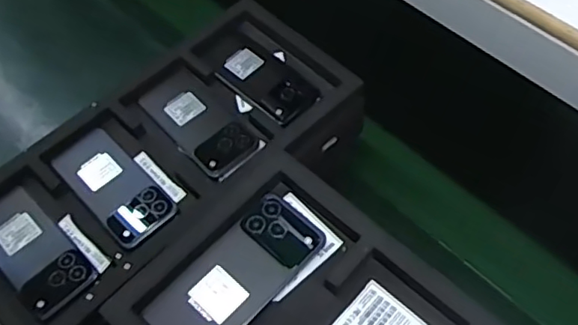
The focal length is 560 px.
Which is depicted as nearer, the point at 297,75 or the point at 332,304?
the point at 332,304

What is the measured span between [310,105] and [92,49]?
1.656 feet

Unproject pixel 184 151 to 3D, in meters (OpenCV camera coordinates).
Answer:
(-0.127, -0.013, 0.690)

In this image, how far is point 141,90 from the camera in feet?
2.402

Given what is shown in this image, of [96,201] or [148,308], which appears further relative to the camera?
[96,201]

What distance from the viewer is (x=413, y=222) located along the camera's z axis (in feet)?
2.936

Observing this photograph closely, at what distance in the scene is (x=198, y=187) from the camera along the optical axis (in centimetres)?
65.8

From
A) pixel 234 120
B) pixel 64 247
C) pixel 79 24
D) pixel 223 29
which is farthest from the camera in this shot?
pixel 79 24

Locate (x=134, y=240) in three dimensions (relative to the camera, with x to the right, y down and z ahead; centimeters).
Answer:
(-17.1, 8.6, 62.3)

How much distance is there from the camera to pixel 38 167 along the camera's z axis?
666mm

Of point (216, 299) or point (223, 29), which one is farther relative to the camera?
point (223, 29)

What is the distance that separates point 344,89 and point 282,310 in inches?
12.77

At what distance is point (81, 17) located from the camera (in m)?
1.070

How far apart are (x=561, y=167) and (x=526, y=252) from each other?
0.138m

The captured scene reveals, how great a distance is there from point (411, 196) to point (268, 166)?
42.1 cm

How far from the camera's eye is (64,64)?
1.014m

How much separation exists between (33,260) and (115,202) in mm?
106

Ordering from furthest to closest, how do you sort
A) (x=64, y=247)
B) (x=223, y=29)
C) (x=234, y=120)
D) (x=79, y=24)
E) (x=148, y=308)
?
(x=79, y=24) > (x=223, y=29) > (x=234, y=120) > (x=64, y=247) > (x=148, y=308)

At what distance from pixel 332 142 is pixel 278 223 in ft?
0.806

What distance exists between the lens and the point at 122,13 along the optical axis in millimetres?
1055

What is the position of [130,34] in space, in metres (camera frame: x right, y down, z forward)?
(-0.281, -0.228, 1.017)

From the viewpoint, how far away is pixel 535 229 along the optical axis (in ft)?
2.786

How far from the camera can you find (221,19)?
80.7cm
